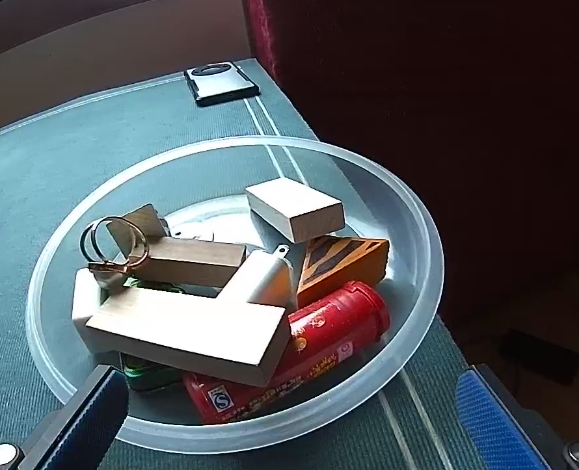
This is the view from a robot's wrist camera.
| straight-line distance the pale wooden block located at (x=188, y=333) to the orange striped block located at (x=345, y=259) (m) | 0.08 |
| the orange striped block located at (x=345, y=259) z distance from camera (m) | 0.19 |
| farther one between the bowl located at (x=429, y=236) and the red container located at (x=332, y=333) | bowl |
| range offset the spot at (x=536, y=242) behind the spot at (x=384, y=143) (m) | 0.24 |
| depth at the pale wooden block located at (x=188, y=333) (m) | 0.15 |
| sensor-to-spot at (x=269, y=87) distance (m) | 0.48 |
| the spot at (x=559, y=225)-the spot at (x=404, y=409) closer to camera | spot at (x=404, y=409) |
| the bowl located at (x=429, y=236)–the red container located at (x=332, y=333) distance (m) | 0.08 |
